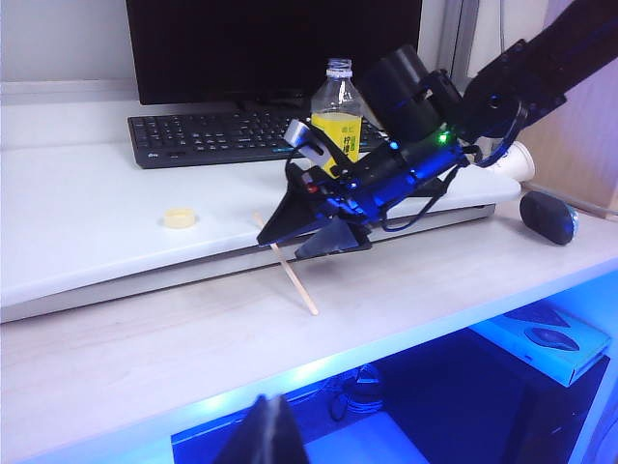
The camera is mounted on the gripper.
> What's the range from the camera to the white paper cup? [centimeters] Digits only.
75.6
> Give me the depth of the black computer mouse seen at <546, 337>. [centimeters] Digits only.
85.7
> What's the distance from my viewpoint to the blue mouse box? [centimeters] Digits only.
83.8
